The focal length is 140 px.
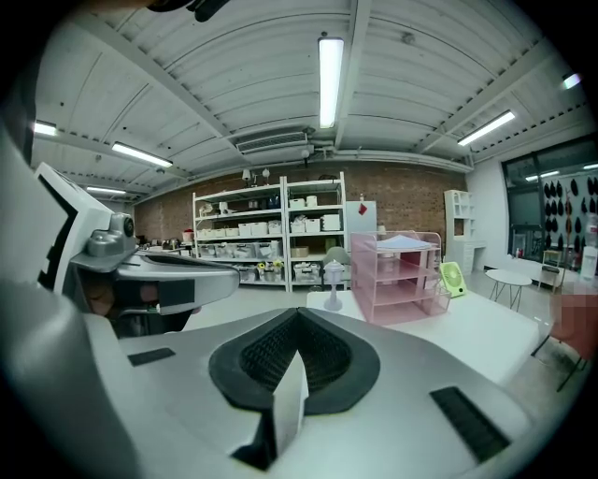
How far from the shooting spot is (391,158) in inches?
94.72

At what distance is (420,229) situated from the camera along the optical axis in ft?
8.552

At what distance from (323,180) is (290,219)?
0.934 meters

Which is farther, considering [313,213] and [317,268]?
[313,213]

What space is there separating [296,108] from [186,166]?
3152 millimetres

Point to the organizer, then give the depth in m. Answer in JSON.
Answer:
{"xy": [399, 276], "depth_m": 0.371}

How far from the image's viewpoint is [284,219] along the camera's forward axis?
2.369 metres

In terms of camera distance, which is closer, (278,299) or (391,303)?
(391,303)

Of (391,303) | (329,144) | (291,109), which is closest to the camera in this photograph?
(391,303)

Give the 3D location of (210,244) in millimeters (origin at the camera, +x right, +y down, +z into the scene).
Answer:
(-1749, 126, 2603)

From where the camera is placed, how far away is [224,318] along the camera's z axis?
5.522 ft

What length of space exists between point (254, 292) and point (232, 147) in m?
2.795

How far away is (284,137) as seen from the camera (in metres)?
2.110

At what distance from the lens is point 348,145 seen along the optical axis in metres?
2.711

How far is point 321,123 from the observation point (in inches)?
62.08

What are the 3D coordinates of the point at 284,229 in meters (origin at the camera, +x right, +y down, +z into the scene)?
(-0.209, -0.150, 2.382)

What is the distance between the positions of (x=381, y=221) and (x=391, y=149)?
1.808 meters

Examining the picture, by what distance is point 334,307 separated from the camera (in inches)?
19.72
